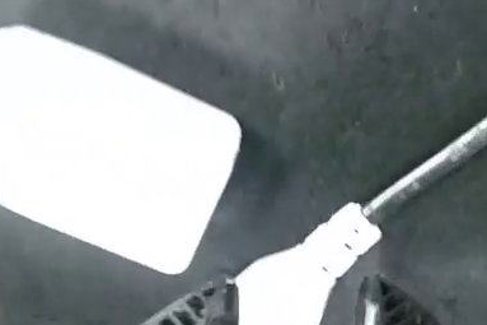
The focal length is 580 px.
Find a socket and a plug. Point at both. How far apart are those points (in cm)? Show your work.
Socket: at (89, 144), depth ≈ 10.4 cm
Plug: at (284, 293), depth ≈ 12.6 cm
Offset in the image plane ≈ 4.6 cm
Depth offset = 12.6 - 10.4 = 2.2 cm
Distance = √(offset in the image plane² + depth offset²) = √(4.6² + 2.2²) = 5.1 cm
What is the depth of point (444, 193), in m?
0.125
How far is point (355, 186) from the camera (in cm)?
12.5
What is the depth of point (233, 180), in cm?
12.6
